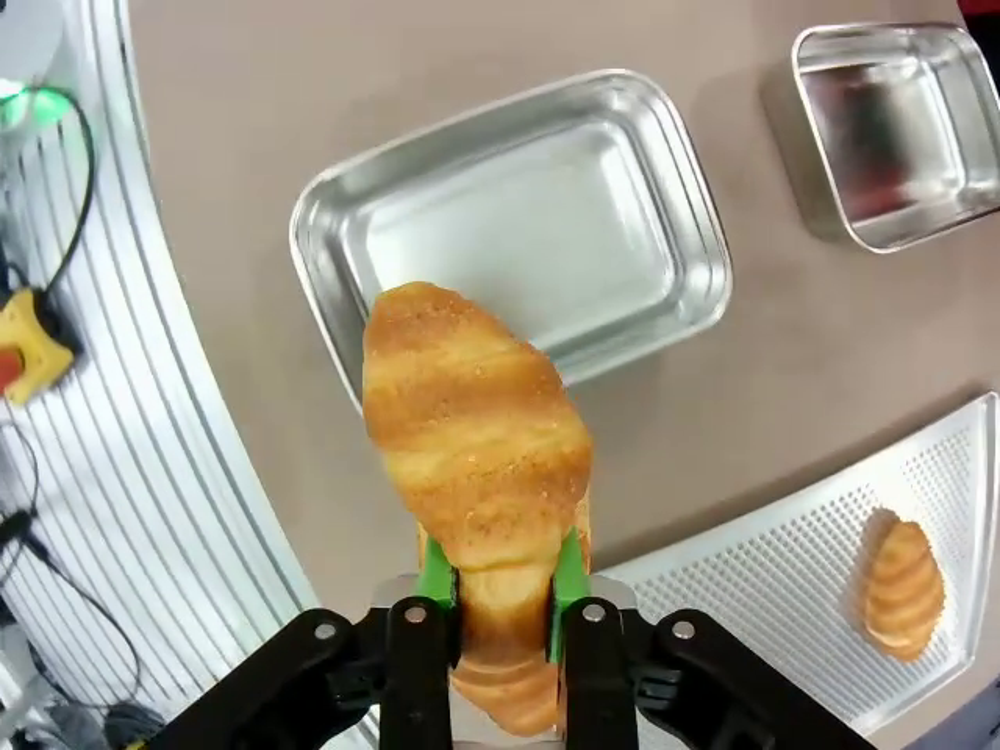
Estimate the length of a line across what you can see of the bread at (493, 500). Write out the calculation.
Actual span ≈ 3.9 cm
Endpoints: (421, 525), (590, 468)
Span in pixels = √((590 − 421)² + (525 − 468)²) = 178 px
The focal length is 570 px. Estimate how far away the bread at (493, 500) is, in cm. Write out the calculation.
Distance = focal length × actual span ÷ span in pixels = 570 × 3.9 ÷ 178 = 12.5 cm
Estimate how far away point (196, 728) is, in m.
0.07
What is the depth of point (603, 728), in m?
0.07
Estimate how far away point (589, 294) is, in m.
0.29
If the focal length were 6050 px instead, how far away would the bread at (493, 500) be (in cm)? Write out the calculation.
Distance = focal length × actual span ÷ span in pixels = 6050 × 3.9 ÷ 178 = 132.6 cm
